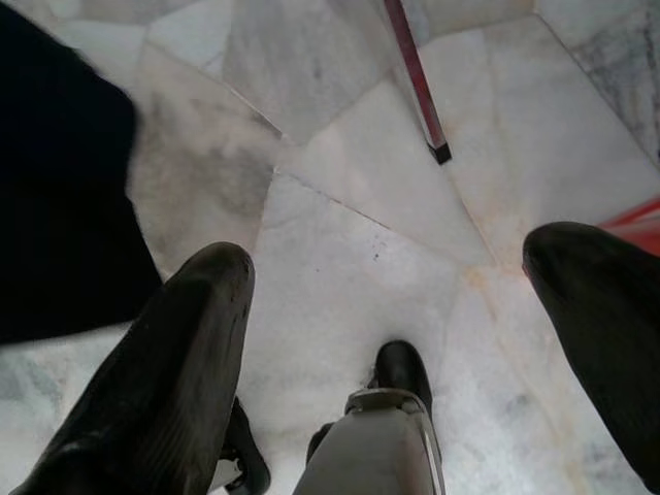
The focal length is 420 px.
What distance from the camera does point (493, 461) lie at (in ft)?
1.878

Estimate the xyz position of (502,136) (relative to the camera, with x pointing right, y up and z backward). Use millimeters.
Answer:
(247, 157, -606)

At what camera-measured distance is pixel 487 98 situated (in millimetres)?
615

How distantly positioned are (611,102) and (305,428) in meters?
0.638

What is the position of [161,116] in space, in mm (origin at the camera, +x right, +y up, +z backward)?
(-293, 221, -714)

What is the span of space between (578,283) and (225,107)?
0.692m

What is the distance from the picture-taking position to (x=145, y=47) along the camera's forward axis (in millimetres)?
736

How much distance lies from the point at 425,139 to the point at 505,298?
25.7 cm

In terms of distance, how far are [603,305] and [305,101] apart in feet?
2.116

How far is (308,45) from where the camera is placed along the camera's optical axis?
0.674 meters

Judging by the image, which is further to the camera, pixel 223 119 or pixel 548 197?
pixel 223 119

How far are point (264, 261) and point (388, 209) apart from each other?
20.6 centimetres

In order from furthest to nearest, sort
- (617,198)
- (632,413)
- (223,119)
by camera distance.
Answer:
(223,119)
(617,198)
(632,413)

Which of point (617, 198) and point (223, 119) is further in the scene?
point (223, 119)

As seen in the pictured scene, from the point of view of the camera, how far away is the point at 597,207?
57.5 cm

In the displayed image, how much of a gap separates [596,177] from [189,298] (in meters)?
0.649

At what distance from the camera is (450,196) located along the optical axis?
61.1cm

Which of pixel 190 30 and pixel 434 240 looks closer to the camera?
pixel 434 240

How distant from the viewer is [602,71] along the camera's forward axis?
592 mm

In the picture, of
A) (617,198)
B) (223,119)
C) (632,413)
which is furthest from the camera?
(223,119)

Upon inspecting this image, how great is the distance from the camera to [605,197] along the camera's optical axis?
57.5 cm

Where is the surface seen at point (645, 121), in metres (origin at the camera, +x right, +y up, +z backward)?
(0.430, 0.171, -0.576)

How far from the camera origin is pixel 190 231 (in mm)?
680
